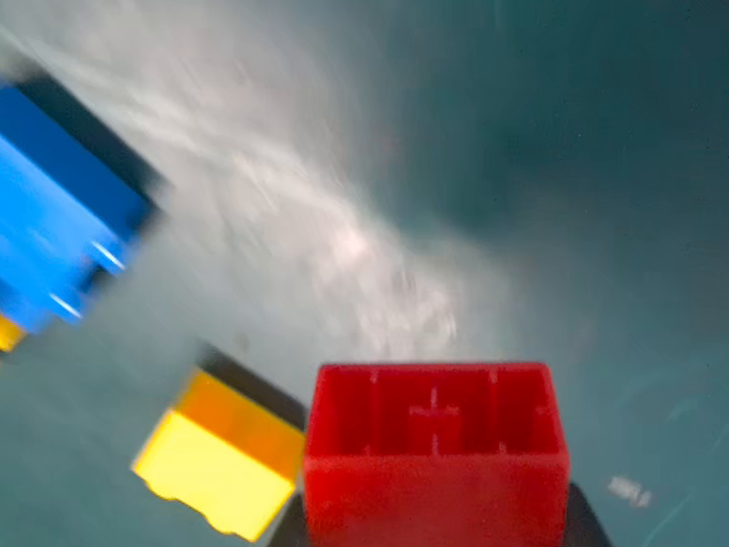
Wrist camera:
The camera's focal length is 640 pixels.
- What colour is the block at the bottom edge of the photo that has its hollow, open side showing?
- It is red.
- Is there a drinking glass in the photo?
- No, there isn't one.
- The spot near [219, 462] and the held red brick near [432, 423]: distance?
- 3 in.
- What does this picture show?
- It shows a red toy brick close to the camera at the bottom, with yellow and blue toy bricks lying on a shiny, dark greenish-grey surface.
